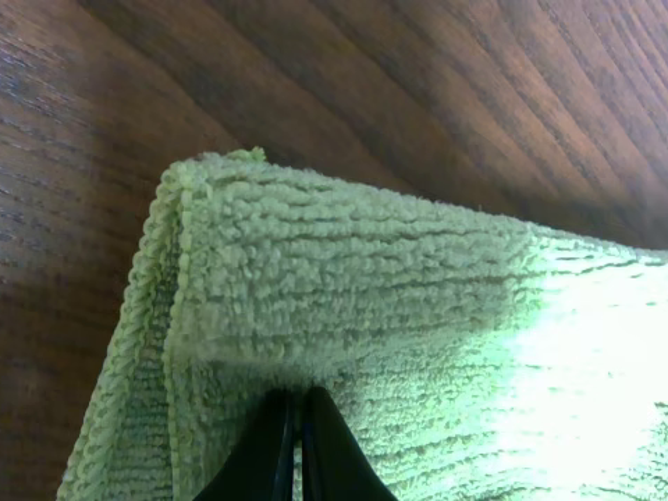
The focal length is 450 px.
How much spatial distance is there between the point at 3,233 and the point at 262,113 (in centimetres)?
5.0

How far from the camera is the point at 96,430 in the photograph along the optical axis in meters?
0.077

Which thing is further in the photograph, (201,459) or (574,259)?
(574,259)

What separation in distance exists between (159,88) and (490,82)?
83mm

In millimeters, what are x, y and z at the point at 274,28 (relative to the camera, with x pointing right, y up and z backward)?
(-11, 42, -85)

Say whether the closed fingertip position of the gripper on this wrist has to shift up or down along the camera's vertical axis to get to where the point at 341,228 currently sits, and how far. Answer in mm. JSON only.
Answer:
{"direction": "up", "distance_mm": 38}

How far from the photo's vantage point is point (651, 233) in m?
0.178

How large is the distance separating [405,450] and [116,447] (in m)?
0.071

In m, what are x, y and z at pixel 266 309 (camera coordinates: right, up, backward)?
(-0.013, -0.011, -0.084)

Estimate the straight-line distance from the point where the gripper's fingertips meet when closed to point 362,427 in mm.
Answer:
22

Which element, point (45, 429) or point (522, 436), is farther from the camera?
point (522, 436)

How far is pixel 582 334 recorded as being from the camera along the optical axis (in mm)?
141

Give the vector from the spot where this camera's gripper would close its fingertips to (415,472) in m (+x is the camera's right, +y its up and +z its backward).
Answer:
(0.031, -0.024, -0.026)

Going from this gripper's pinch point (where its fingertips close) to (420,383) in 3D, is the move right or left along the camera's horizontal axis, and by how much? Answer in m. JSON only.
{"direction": "right", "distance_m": 0.031}

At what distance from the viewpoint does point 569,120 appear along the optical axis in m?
0.139

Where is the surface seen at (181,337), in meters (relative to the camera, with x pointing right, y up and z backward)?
(-0.027, -0.015, -0.078)

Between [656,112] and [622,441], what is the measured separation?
0.119m

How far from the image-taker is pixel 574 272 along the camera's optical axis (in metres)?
0.132

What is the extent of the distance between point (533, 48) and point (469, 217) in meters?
0.053

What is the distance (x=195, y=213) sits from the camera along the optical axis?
2.96 inches

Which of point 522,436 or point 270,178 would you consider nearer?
point 270,178

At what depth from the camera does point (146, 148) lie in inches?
3.01

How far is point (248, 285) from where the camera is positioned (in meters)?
0.081

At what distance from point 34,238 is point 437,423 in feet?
0.337

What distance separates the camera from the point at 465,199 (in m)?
0.122
